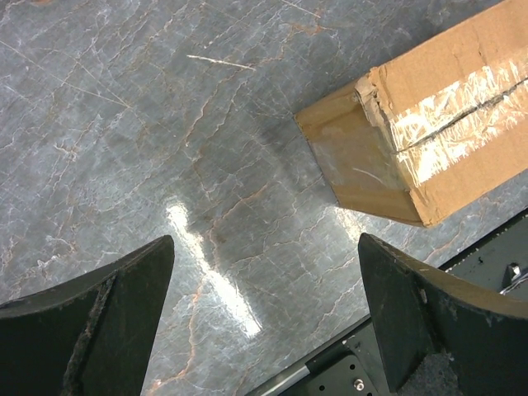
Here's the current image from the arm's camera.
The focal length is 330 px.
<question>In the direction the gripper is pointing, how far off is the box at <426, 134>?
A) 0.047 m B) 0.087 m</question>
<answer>B) 0.087 m</answer>
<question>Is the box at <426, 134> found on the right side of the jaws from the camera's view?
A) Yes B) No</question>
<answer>A) Yes</answer>
